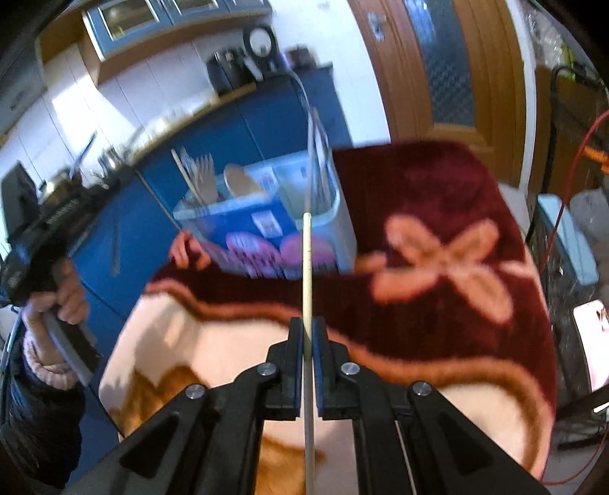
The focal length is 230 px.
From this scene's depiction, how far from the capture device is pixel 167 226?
2.285 ft

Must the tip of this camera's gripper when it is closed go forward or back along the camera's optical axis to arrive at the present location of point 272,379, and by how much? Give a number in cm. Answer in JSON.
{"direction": "back", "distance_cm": 5.6}

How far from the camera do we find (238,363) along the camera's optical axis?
0.209 meters

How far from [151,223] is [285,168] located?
0.647 metres

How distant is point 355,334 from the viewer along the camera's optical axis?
0.190 metres

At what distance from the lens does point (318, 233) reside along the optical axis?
8.09 inches

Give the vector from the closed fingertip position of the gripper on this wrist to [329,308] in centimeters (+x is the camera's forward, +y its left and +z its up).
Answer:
(8.7, -2.1, -0.5)

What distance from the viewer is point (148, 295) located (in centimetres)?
35.3

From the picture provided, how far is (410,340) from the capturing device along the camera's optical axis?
16.8 centimetres

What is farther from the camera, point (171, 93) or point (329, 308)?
point (171, 93)

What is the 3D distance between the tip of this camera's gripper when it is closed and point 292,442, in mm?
104

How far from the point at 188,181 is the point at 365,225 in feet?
0.768

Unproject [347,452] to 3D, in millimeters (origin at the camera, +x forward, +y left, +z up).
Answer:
(127, -31, -136)

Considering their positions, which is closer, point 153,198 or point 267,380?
point 267,380

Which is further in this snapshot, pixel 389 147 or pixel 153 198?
pixel 153 198

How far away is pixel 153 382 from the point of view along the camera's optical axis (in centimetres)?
22.5

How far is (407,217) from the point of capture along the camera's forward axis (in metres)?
0.255

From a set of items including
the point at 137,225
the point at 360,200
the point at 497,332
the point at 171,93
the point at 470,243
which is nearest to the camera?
the point at 497,332

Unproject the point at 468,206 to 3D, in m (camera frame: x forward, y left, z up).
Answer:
(0.231, -0.201, 0.072)

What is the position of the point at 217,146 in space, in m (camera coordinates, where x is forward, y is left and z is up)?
(0.749, 0.329, 0.442)

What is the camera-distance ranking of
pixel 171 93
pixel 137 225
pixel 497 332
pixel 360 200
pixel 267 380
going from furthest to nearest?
pixel 171 93
pixel 137 225
pixel 360 200
pixel 497 332
pixel 267 380

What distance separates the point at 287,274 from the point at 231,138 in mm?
775

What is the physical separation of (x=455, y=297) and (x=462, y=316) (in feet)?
0.063

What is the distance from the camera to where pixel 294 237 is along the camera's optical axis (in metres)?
0.208

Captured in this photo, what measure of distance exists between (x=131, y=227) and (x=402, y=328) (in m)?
0.781

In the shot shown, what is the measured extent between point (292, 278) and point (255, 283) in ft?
0.158

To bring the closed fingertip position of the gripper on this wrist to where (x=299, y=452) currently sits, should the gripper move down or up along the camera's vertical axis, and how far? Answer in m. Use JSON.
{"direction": "down", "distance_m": 0.108}
